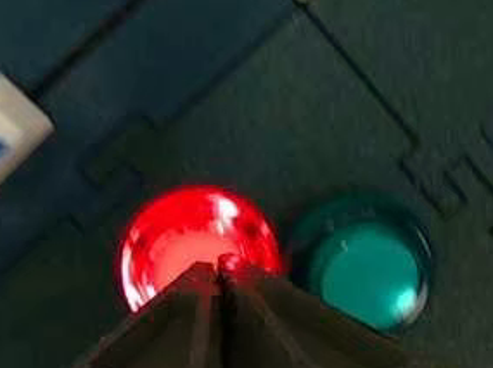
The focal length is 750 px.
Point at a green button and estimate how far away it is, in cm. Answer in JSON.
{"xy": [362, 263], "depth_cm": 14.7}
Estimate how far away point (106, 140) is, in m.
0.146
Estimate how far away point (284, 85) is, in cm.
14.6
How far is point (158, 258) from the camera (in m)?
0.148
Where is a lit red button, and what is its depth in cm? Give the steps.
Position in the image: (191, 237)
Edges: (117, 259), (268, 220)
Span in pixels = sqrt((268 - 117)^2 + (259 - 220)^2) = 156 px
True span ≈ 3.1 cm
Depth = focal length * true span / span in pixels = 750 * 3.1 / 156 = 14.9 cm
